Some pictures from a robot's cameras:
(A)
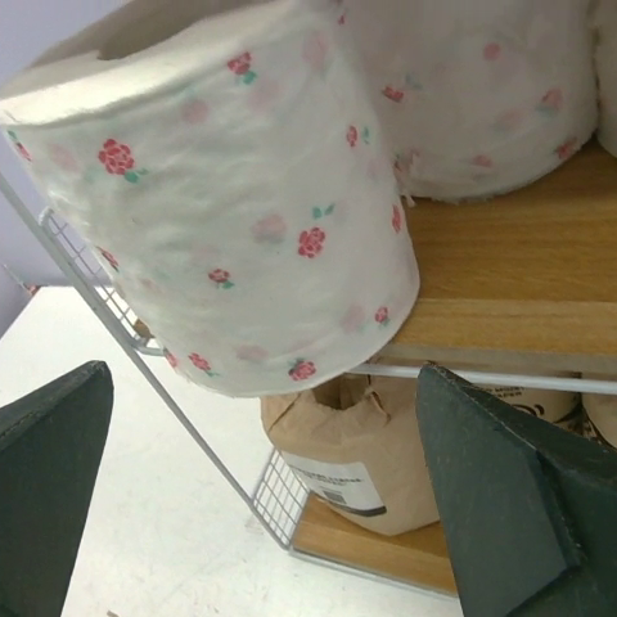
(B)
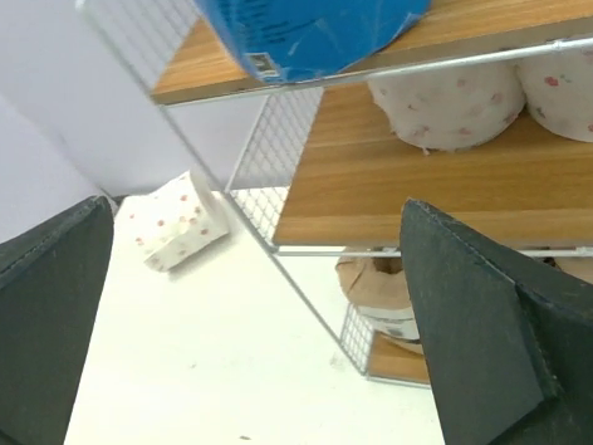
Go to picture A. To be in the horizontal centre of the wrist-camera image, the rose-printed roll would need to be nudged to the right.
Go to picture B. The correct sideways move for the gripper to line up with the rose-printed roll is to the right.
